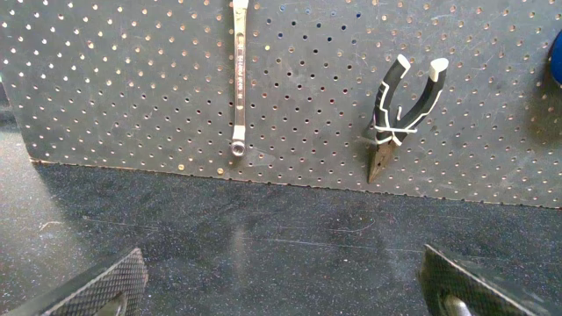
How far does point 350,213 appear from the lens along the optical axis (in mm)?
341

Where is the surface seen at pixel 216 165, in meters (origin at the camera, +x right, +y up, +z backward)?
(-0.077, -0.009, -0.377)

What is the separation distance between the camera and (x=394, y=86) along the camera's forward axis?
274 mm

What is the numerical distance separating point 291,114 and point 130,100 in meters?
0.20

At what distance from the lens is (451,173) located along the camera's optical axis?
14.18 inches

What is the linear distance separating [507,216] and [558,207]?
8.4cm

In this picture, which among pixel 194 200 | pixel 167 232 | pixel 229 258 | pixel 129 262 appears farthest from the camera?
pixel 194 200

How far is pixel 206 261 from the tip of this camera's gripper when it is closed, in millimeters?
196

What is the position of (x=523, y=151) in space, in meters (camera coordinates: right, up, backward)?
(0.301, 0.009, -0.341)

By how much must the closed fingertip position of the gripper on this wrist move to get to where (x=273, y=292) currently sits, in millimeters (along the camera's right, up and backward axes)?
(-1, -81, -150)

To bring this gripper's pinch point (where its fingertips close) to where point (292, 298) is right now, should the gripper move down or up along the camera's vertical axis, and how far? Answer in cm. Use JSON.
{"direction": "down", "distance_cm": 8.4}

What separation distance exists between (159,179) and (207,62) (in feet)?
0.54

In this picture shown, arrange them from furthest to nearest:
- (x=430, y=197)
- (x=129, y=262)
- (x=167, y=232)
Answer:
1. (x=430, y=197)
2. (x=167, y=232)
3. (x=129, y=262)

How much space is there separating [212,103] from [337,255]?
8.65 inches

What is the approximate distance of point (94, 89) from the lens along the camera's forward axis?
33.8 cm

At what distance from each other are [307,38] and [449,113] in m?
0.18

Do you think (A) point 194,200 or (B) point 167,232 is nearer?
(B) point 167,232

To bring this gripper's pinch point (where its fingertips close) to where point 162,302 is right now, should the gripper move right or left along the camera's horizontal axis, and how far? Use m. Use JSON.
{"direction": "left", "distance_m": 0.092}

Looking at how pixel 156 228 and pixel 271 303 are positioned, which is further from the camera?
pixel 156 228

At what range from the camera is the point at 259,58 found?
311 mm

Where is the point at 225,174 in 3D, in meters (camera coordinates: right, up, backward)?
(-0.066, -0.021, -0.382)

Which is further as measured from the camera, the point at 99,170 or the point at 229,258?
the point at 99,170

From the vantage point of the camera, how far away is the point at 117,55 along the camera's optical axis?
0.32m

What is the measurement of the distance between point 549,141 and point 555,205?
0.10 meters

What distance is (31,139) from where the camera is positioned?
372mm

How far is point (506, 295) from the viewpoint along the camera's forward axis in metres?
0.06

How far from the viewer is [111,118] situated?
0.35m
